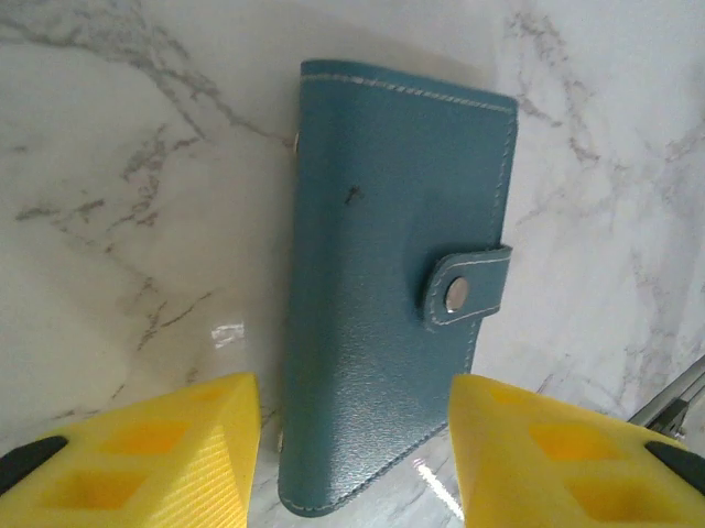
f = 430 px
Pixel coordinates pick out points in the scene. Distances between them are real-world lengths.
**Question:** need distance the point at [633, 107] to the point at [280, 299]
**Answer:** about 18.6 cm

**Question:** depth of the point at [202, 444]
**Answer:** about 6.3 cm

**Question:** Distance of the point at [327, 430] from the lens?
**Answer:** about 10.1 cm

**Question:** Find which of the point at [112, 260] and the point at [640, 369] lies farther from the camera.
**Answer:** the point at [640, 369]

